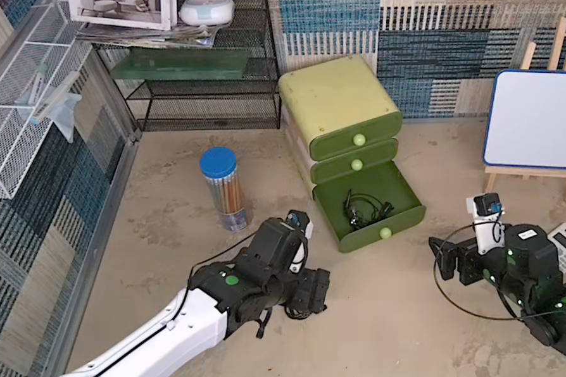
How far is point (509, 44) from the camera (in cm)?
111.6
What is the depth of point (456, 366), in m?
0.854
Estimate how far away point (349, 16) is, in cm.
104.7
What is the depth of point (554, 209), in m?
1.061
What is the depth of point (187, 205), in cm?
107.9
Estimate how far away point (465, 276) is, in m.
0.767
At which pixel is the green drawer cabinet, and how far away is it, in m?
(344, 126), 0.919 m
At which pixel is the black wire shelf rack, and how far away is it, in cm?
(230, 83), 117.5 cm
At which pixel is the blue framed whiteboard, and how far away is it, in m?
(536, 118), 0.980 m
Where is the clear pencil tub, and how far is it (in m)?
(218, 164), 0.889 m
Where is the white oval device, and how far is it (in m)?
(203, 9), 0.888 m
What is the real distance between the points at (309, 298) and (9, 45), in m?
0.664
